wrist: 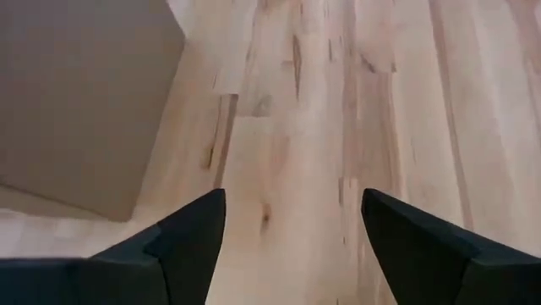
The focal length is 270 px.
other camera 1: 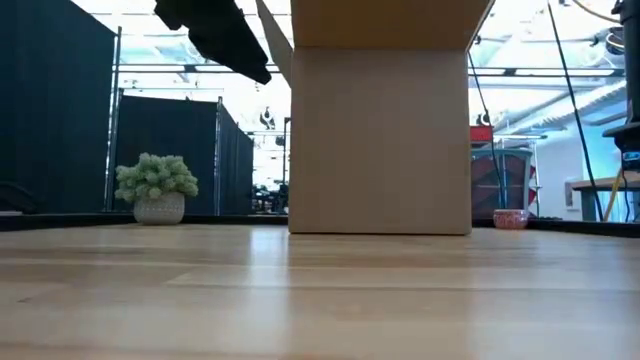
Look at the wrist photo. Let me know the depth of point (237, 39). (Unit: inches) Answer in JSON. {"value_in": 14.3}
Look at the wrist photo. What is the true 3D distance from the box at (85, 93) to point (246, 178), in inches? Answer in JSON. {"value_in": 6.1}
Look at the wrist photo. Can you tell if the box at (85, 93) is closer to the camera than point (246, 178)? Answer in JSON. {"value": true}
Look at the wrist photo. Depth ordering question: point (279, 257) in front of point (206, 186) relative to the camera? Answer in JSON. {"value": true}
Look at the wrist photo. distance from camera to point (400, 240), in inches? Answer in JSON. {"value_in": 3.2}
